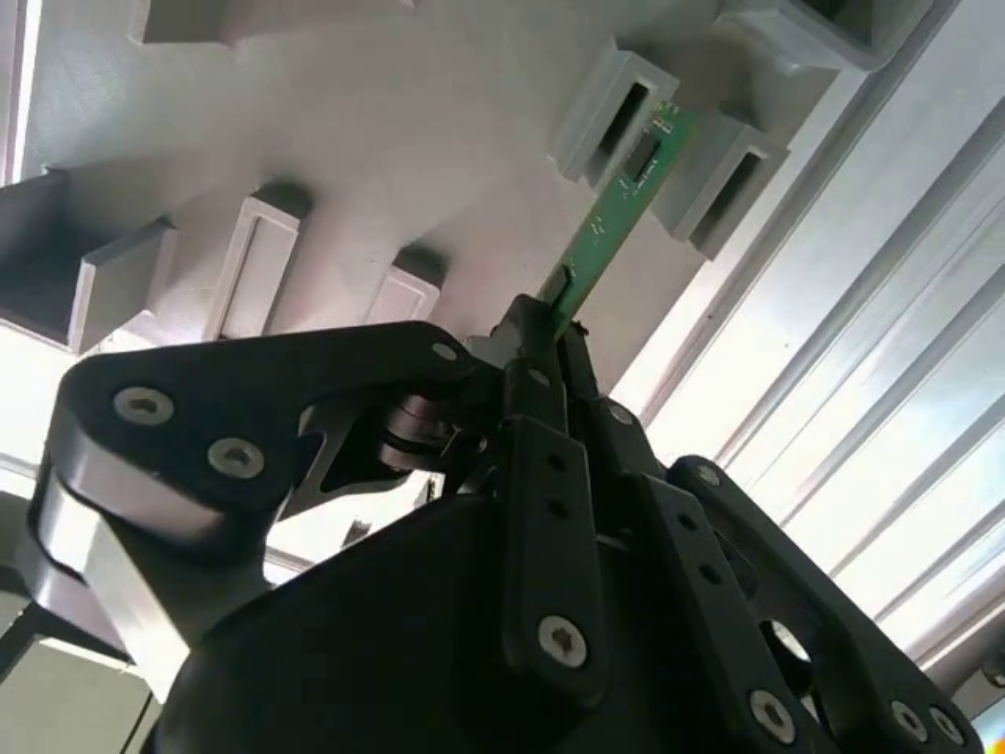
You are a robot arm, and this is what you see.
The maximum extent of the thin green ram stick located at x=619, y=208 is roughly six centimetres.
